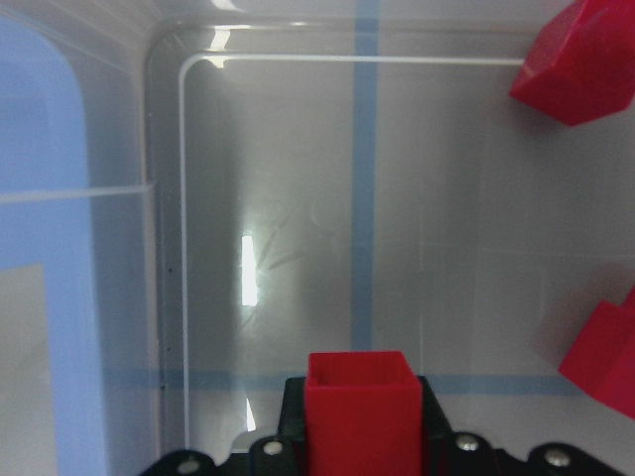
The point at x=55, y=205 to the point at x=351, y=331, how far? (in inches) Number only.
5.4
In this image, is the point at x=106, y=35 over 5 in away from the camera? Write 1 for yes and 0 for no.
1
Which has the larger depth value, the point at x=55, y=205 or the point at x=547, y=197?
point at x=547, y=197
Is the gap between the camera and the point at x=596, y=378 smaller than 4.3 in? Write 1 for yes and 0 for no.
0
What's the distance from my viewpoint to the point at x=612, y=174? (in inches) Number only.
8.2
